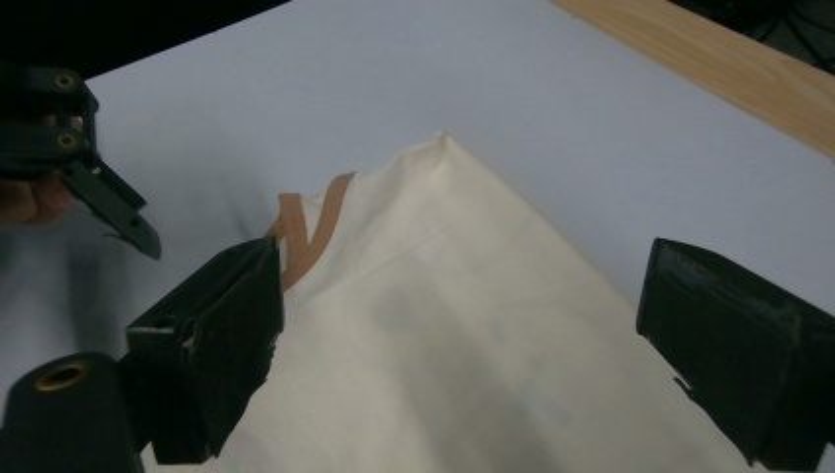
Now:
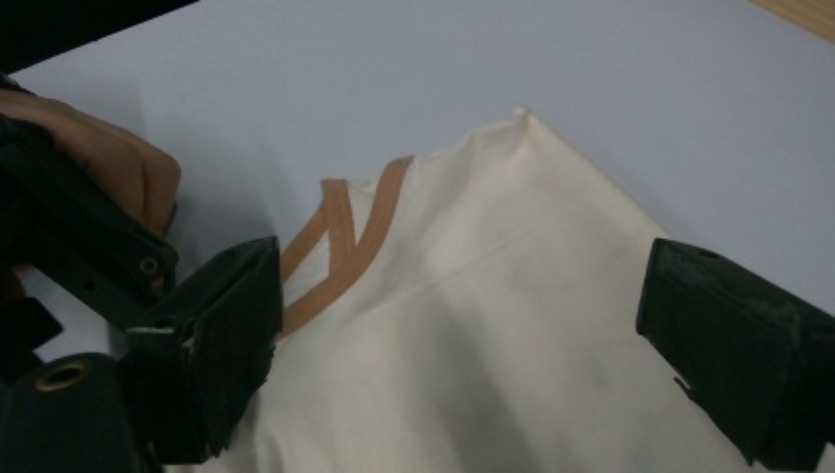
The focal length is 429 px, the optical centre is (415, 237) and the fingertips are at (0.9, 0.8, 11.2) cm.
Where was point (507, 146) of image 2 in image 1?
[430, 161]
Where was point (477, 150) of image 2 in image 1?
[406, 166]
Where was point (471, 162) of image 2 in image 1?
[402, 175]
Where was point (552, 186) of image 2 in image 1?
[466, 192]
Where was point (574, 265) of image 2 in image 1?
[481, 252]
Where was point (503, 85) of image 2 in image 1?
[426, 113]
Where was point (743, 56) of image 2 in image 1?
[619, 86]
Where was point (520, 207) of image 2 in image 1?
[441, 210]
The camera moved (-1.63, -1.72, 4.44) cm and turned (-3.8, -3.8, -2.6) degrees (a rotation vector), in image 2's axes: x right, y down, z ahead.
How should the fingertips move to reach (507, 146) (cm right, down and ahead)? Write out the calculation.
Same point in image 1: (430, 161)
Lens distortion: small
Corrected for the turn = (430, 161) rotated by (3.8, 3.8, 2.6) degrees = (463, 132)
Shift in x = 463 - 507 = -44 px
Pixels from centre = 463 - 415 = 48 px
Depth = (focal length * move right - pixels from centre * move ahead) / shift = (429 * (-1.63) - 48 * 4.44) / (-44) = (-699.27 - 213.12) / (-44) = -912.39 / (-44) = 20.7 cm
Right of the camera = (x - centre x) * depth / focal length = (507 - 415) * 20.7 / 429 = 4.4 cm
Down from the camera = (y - centre y) * depth / focal length = (146 - 237) * 20.7 / 429 = -4.4 cm
From the fingertips = (right, down, depth) - fingertips = (4.4, -4.4, 20.7) - (0.9, 0.8, 11.2) = (3.5, -5.2, 9.5) cm
Between the fingers? no
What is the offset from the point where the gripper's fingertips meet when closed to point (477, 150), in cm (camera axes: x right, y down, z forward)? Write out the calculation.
Same point in image 1: (406, 166)
Lens distortion: small
Corrected for the turn = (406, 166) rotated by (3.8, 3.8, 2.6) degrees = (438, 137)
Shift in x = 438 - 477 = -39 px
Pixels from centre = 438 - 415 = 23 px
Depth = (focal length * move right - pixels from centre * move ahead) / shift = (429 * (-1.63) - 23 * 4.44) / (-39) = (-699.27 - 102.12) / (-39) = -801.39 / (-39) = 20.5 cm
Right of the camera = (x - centre x) * depth / focal length = (477 - 415) * 20.5 / 429 = 3.0 cm
Down from the camera = (y - centre y) * depth / focal length = (150 - 237) * 20.5 / 429 = -4.2 cm
From the fingertips = (right, down, depth) - fingertips = (3.0, -4.2, 20.5) - (0.9, 0.8, 11.2) = (2.1, -5.0, 9.3) cm
Between the fingers? no
